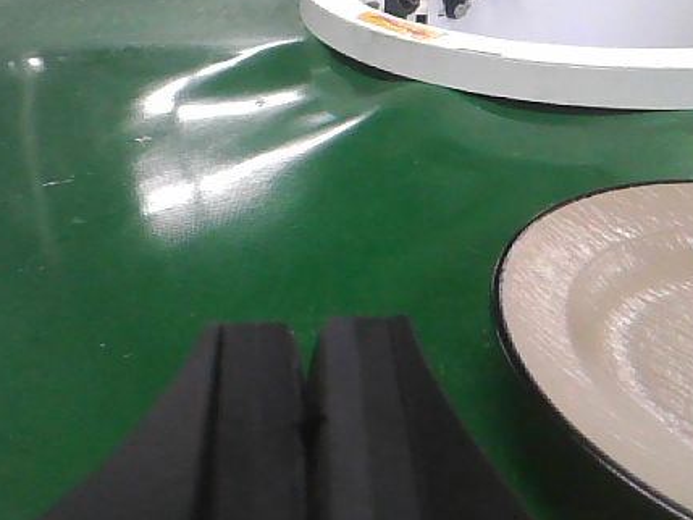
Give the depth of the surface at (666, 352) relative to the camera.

Approx. 324 mm

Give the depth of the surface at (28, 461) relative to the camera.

Approx. 298 mm

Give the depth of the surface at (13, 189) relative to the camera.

Approx. 472 mm

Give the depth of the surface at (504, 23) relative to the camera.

Approx. 1058 mm

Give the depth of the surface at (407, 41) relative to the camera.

Approx. 591 mm

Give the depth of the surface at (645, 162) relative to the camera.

Approx. 493 mm

